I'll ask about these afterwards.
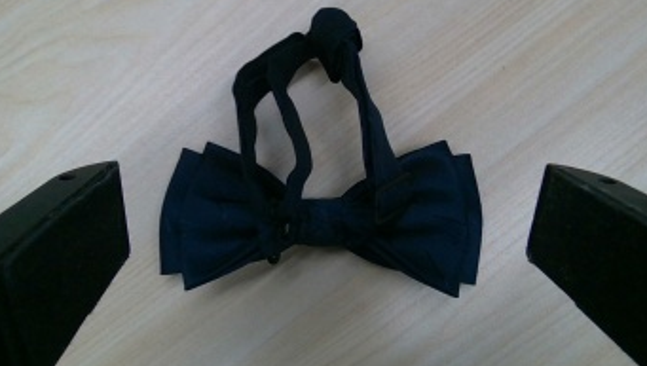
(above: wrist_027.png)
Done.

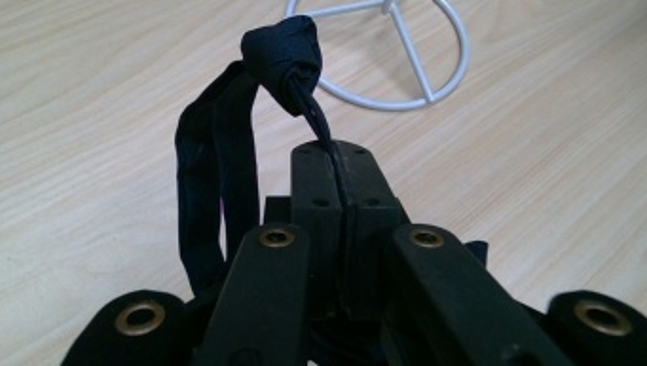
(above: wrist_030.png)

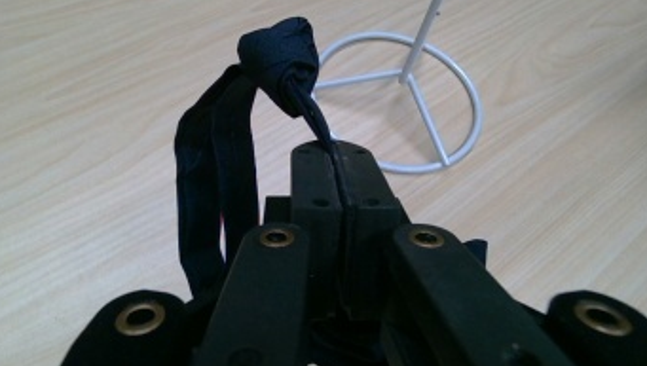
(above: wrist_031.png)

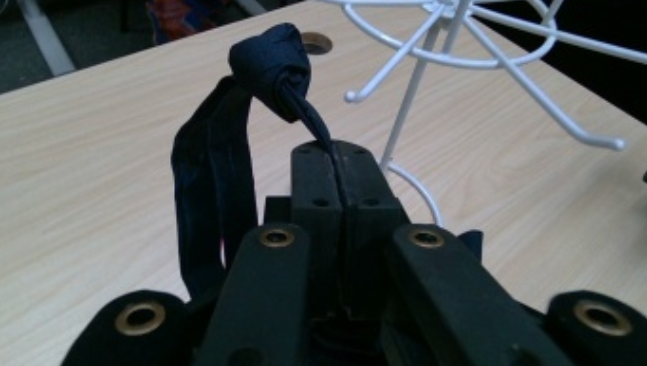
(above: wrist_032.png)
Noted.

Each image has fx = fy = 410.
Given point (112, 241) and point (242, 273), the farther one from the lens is point (112, 241).
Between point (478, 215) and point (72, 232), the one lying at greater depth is point (478, 215).
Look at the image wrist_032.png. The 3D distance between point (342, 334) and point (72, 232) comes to 29.5 centimeters.
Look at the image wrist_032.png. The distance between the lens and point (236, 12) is 170.0 centimeters.
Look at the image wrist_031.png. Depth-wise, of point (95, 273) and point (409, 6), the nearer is point (95, 273).
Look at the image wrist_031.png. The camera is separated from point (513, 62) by 37.0 centimeters.
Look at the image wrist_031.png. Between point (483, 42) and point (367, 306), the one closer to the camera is point (367, 306).
